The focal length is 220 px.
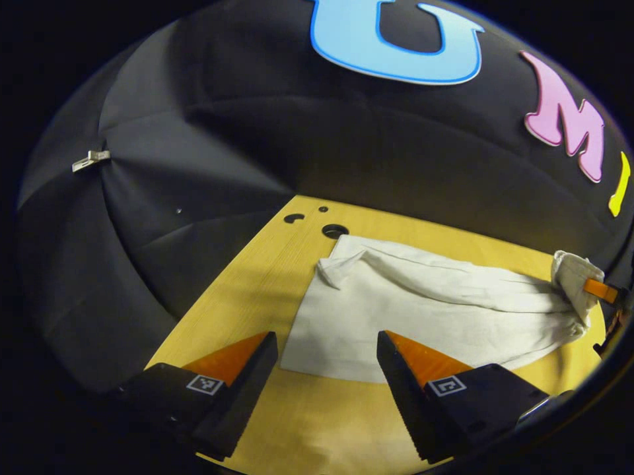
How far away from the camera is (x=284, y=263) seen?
340 millimetres

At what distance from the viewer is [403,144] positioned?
0.333 metres

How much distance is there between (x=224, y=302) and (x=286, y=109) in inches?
15.30

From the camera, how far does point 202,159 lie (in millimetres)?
423

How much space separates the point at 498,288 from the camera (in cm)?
27.4

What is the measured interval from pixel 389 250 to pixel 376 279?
0.083 m

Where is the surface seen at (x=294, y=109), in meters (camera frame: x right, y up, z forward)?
(-0.047, 0.273, 0.327)

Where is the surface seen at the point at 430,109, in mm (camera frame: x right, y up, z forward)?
(185, 248, 254)

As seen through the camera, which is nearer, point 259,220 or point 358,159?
point 358,159

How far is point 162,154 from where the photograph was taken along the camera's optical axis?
1.198 ft

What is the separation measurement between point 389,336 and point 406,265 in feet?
0.734

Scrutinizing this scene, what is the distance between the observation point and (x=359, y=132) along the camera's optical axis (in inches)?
13.38

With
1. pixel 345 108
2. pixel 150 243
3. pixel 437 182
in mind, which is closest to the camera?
pixel 345 108

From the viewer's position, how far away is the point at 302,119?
345 millimetres

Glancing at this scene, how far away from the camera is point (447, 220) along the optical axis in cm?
45.3

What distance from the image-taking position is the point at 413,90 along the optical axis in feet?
0.774

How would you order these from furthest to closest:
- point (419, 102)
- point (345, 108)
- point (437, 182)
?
point (437, 182), point (345, 108), point (419, 102)

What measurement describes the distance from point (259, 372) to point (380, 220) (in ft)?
1.469

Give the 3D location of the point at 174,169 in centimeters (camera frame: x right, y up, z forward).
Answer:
(-35.1, 18.7, 40.4)

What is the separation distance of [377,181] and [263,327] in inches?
15.25

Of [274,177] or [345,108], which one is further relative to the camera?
[274,177]

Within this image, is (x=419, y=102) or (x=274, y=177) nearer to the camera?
(x=419, y=102)

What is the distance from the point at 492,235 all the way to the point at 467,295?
1.002 ft
